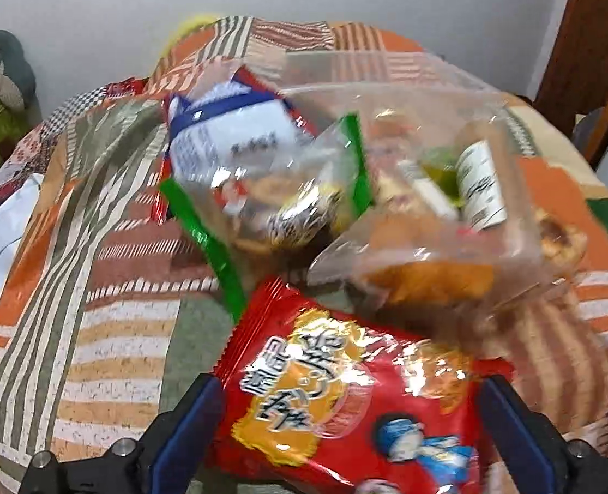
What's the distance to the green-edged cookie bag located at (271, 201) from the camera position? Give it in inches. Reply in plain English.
The z-distance from the camera to the green-edged cookie bag located at (271, 201) is 5.8 in.

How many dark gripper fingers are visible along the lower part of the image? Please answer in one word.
Two

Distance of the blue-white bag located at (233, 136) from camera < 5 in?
no

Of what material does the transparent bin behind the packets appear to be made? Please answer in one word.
Plastic

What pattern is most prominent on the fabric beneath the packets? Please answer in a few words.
Multicoloured stripes

